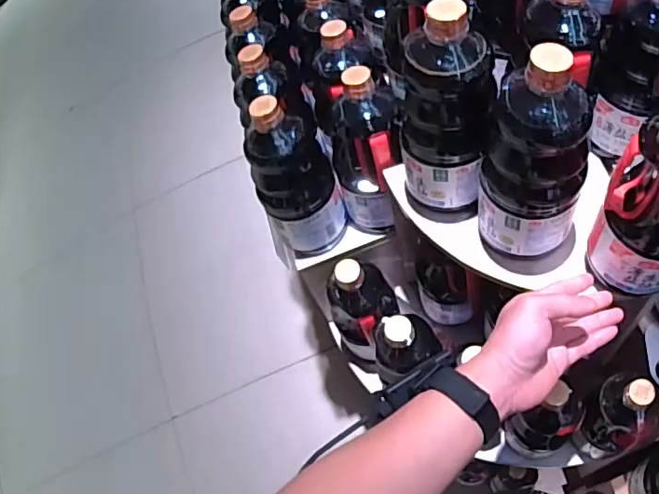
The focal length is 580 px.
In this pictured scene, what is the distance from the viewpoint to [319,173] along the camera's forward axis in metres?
0.752

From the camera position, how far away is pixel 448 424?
0.400 metres

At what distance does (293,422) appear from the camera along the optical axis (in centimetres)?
157.3

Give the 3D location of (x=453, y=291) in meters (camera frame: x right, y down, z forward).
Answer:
(0.169, 0.061, 0.778)

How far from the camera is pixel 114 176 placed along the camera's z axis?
88.88 inches

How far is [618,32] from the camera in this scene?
0.517 metres

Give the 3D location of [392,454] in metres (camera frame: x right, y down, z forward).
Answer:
(0.040, 0.143, 0.382)

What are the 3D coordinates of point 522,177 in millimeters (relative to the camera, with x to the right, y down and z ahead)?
(169, -65, 499)

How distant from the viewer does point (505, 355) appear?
0.435 metres

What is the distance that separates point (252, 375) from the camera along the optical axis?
1691 millimetres

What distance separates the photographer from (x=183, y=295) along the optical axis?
6.054ft

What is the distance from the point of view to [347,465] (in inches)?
14.82
